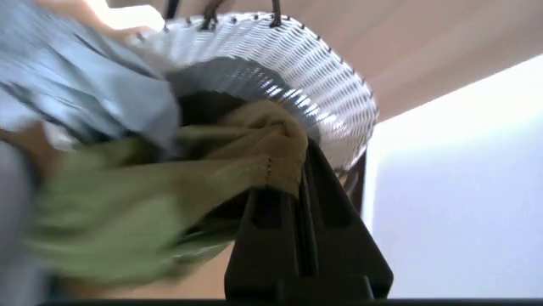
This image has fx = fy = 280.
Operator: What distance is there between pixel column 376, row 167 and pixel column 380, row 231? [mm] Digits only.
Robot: 212
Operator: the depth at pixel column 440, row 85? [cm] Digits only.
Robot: 83.7
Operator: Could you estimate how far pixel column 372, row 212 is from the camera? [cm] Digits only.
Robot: 92.6
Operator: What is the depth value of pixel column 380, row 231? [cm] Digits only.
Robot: 88.9
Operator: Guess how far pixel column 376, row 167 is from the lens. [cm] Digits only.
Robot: 95.4
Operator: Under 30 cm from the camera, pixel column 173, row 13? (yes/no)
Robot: No
